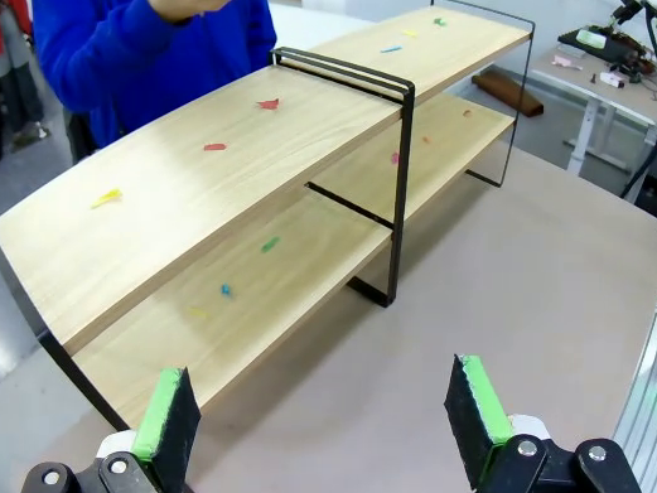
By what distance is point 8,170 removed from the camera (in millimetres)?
2502

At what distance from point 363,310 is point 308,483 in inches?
11.10

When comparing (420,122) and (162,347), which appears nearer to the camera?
(162,347)

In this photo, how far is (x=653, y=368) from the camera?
74.1 centimetres

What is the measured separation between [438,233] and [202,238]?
57.5cm

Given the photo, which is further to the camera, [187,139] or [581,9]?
[581,9]

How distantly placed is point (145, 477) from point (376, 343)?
23.09 inches

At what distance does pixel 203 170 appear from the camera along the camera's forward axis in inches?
15.21

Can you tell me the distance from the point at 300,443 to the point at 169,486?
489 mm

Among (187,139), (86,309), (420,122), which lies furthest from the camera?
(420,122)

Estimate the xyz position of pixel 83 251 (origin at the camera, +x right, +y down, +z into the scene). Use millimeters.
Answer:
(-189, 3, 320)

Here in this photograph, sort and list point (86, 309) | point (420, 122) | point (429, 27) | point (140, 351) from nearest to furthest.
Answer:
point (86, 309)
point (140, 351)
point (429, 27)
point (420, 122)

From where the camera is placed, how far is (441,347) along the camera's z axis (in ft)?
2.133

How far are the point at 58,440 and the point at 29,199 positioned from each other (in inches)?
14.92

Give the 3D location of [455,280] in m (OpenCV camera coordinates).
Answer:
(0.212, 0.056, 0.740)

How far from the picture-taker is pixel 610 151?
2.578m

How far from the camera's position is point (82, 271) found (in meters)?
0.304

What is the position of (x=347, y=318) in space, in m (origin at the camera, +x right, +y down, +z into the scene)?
(0.029, 0.109, 0.692)

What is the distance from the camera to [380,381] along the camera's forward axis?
61.3 centimetres

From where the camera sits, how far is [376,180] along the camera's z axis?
2.202ft

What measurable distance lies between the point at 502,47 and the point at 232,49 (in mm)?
528

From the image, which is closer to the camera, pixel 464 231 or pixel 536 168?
pixel 464 231

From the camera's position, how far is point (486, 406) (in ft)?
0.358
